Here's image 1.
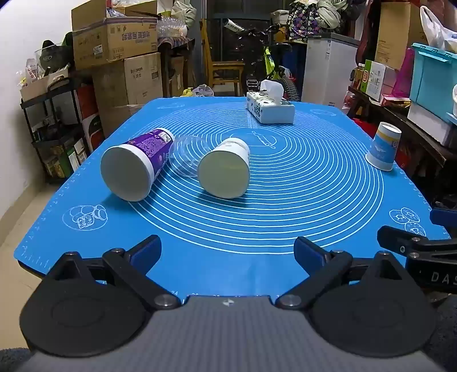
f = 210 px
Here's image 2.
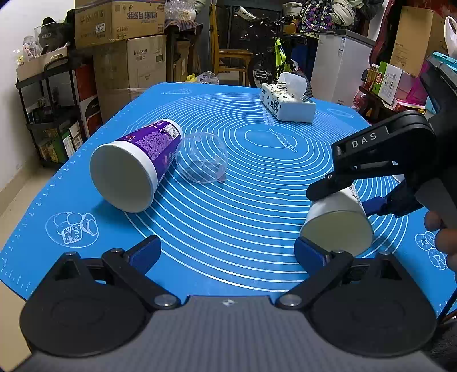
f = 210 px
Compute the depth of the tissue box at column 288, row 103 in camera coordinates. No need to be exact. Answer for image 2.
0.40 m
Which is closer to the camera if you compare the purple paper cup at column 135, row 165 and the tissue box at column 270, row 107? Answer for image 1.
the purple paper cup
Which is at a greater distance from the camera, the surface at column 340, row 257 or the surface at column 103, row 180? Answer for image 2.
the surface at column 103, row 180
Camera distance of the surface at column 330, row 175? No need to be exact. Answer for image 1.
0.33 m
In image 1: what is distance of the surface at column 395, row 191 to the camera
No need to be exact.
0.29 m
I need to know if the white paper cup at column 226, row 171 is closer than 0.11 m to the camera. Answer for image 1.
nope
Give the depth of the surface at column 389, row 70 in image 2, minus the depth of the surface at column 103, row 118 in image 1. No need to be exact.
-0.26 m
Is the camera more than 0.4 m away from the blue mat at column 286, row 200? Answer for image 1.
nope
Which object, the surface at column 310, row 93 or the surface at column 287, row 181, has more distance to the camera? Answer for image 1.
the surface at column 310, row 93
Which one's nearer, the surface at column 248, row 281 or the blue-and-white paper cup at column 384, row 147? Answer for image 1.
the surface at column 248, row 281
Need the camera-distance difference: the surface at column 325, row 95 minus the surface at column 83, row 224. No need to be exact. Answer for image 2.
1.26 m
